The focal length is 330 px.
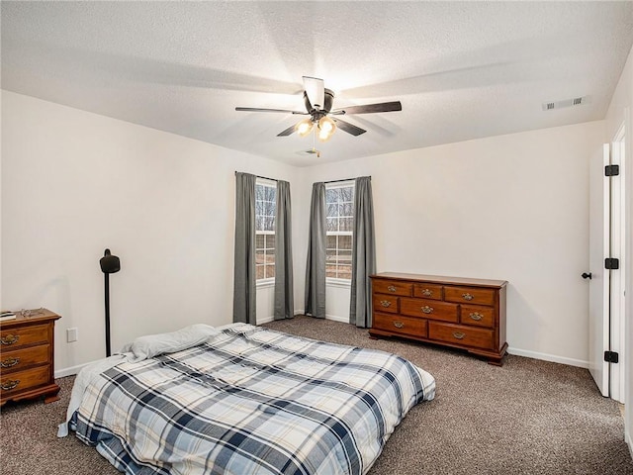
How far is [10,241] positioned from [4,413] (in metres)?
1.37

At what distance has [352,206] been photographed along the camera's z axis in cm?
533

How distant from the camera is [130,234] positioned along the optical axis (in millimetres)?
3645

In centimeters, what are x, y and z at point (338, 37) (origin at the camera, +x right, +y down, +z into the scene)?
(14, -126, 207)

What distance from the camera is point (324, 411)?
1.76 meters

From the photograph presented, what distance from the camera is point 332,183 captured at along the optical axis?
17.9ft

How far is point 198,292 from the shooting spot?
169 inches

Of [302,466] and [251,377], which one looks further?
[251,377]

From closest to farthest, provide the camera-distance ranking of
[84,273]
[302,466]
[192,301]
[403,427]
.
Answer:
1. [302,466]
2. [403,427]
3. [84,273]
4. [192,301]

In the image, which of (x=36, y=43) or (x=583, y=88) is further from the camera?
(x=583, y=88)

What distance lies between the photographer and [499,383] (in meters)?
3.08

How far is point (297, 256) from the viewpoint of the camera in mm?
5863

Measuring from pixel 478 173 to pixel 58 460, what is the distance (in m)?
4.72

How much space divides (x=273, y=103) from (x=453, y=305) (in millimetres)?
2940

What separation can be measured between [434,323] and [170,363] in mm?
2920

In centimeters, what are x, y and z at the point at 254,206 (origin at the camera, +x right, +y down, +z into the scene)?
(-91, -46, 488)

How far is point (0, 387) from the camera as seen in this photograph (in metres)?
2.47

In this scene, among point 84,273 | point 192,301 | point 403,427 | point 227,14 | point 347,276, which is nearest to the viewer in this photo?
point 227,14

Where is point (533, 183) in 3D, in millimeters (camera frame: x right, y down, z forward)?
(2503, -621, 3805)

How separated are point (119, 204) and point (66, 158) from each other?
616 mm

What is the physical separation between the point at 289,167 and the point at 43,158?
11.1 feet

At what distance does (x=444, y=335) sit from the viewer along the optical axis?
388 cm

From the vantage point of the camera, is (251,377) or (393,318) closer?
(251,377)
